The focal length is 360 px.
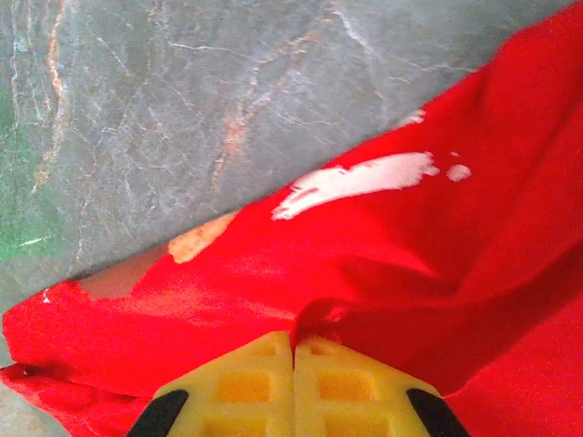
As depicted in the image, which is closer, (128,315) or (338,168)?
(338,168)

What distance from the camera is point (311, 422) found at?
0.055 meters

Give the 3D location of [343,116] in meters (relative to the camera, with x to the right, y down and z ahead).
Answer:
(0.017, -0.034, 0.121)

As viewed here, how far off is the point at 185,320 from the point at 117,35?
0.139m

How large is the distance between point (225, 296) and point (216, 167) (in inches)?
2.21

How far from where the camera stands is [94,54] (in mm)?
164

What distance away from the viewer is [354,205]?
10.9 cm

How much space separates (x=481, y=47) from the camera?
96 millimetres

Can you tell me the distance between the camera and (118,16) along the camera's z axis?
149 mm

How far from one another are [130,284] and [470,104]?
172 millimetres

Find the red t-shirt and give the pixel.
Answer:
[410,246]

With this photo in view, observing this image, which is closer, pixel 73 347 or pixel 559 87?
pixel 559 87

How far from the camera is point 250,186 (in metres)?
0.152

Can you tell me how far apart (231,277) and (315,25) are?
98mm

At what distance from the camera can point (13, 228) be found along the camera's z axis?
0.282 metres

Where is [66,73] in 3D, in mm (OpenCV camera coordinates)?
(-116, -72, 178)

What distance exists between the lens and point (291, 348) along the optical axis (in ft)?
0.266

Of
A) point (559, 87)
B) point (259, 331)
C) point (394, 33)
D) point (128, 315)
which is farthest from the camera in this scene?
point (128, 315)
